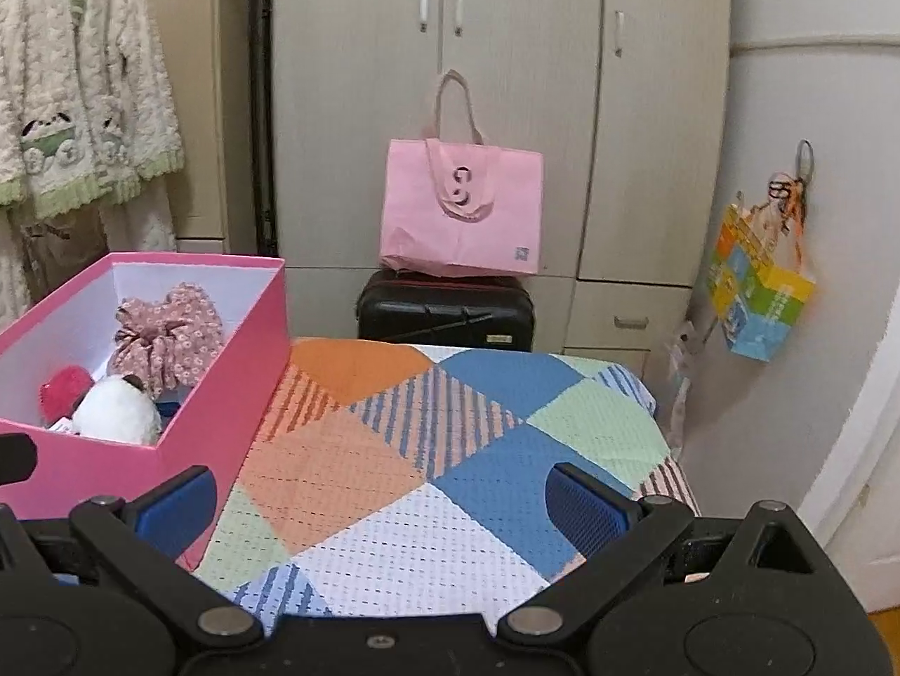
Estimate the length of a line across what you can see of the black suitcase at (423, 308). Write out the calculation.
True size ≈ 34.8 cm
Edge pixels: (357, 304), (533, 315)
Apparent size = √((533 − 357)² + (315 − 304)²) = 176 px
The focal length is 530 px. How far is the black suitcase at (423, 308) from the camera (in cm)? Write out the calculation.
Distance from the camera = focal length × true size ÷ apparent size = 530 × 34.8 ÷ 176 = 104.8 cm
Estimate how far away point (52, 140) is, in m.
0.77
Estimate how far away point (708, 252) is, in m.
1.11
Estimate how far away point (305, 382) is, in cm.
51.1
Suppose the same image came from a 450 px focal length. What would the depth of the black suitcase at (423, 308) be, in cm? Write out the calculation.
Distance from the camera = focal length × true size ÷ apparent size = 450 × 34.8 ÷ 176 = 89.0 cm
